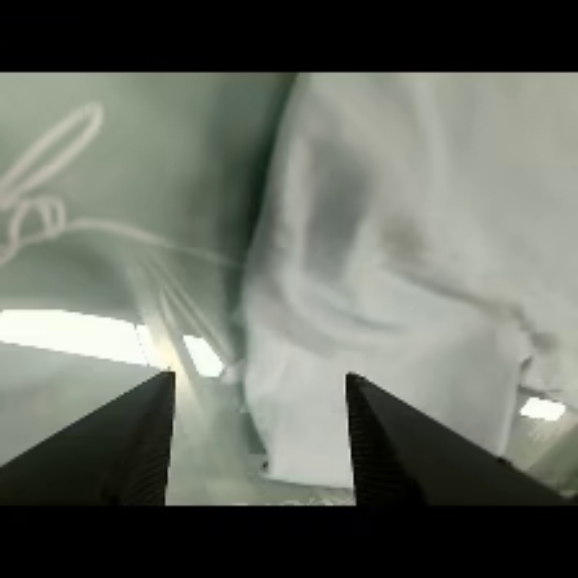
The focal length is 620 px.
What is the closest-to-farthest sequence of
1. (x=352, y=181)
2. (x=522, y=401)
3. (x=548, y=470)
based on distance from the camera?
(x=352, y=181) → (x=522, y=401) → (x=548, y=470)

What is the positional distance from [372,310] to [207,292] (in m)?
0.079

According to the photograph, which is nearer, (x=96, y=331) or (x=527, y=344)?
(x=96, y=331)

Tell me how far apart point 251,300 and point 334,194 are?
0.141 ft

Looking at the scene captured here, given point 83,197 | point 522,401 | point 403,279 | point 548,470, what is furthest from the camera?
point 548,470

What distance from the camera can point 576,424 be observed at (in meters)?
0.520

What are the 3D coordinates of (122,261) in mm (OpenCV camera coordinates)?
(-39, -10, 166)

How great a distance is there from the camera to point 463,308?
0.288 metres

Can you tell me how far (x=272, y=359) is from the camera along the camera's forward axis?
0.750ft

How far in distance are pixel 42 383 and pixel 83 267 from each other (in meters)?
0.040

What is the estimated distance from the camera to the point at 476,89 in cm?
21.0

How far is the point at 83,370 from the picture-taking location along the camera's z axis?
0.182m

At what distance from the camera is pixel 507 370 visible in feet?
1.142

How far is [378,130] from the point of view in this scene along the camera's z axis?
19.1 cm

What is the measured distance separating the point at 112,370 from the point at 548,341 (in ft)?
0.923

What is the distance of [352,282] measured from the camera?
0.737 feet

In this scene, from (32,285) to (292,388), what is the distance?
12.2 cm

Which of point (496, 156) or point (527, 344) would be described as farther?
point (527, 344)

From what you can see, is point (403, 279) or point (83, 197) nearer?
point (83, 197)

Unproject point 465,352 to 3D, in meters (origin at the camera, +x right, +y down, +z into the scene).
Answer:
(0.100, 0.027, 0.316)

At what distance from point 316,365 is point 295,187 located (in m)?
0.087

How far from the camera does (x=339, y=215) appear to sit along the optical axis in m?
0.204

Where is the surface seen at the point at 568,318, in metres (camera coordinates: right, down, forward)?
(0.177, 0.012, 0.365)
